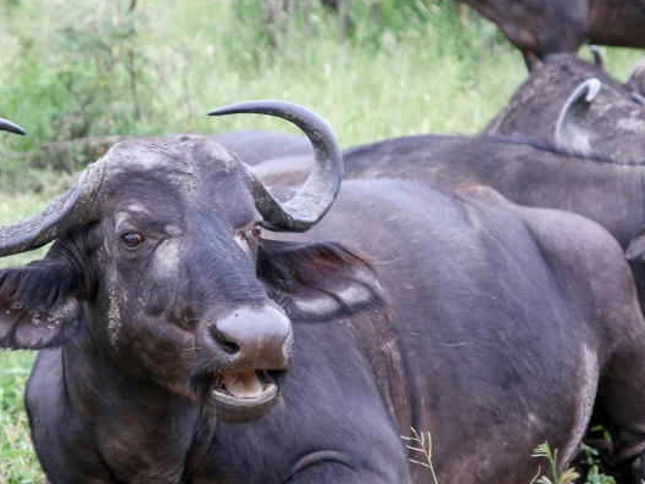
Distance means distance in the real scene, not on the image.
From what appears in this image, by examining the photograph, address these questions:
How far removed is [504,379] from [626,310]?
3.10 feet

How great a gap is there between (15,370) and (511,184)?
2.26m

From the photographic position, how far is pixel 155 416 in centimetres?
683

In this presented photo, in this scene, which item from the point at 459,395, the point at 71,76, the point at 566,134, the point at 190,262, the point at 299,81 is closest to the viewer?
the point at 190,262

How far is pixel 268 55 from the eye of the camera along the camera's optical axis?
71.7ft

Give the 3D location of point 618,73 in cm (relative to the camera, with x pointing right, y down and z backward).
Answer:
(253, -143, -2186)

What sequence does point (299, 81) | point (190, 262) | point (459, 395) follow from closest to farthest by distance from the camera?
point (190, 262)
point (459, 395)
point (299, 81)

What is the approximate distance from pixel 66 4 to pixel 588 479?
30.5 ft

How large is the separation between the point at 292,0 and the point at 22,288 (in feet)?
54.2

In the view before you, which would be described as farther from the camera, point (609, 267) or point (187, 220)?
point (609, 267)

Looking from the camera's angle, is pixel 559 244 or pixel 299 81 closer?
pixel 559 244

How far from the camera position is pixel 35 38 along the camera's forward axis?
18495mm

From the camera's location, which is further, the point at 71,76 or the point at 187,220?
the point at 71,76

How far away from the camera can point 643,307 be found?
11005mm

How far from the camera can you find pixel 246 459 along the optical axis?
23.2 feet

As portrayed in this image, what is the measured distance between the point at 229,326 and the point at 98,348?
3.15 ft

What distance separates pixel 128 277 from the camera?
6482 mm

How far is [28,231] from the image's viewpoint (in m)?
6.48

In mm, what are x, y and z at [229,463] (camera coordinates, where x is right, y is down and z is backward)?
(-256, 612, -7061)

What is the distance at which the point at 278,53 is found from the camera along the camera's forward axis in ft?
71.1

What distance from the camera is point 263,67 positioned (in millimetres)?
20704

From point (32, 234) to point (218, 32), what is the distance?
1714 centimetres

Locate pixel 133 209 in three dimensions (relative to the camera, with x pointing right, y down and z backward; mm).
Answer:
(-478, -83, -6483)
